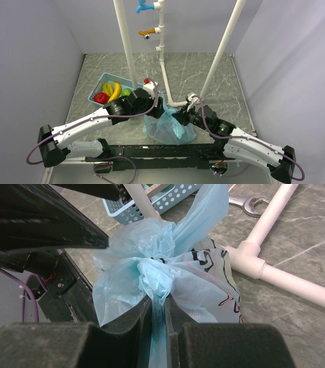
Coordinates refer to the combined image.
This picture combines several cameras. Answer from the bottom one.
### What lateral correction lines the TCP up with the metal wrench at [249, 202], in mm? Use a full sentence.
I need to move sideways to line up with the metal wrench at [249, 202], and the move is 170 mm to the right.

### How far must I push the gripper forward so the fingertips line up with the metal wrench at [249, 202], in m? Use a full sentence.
Only counting the approach direction, the metal wrench at [249, 202] is forward of the fingertip plane by 0.24 m.

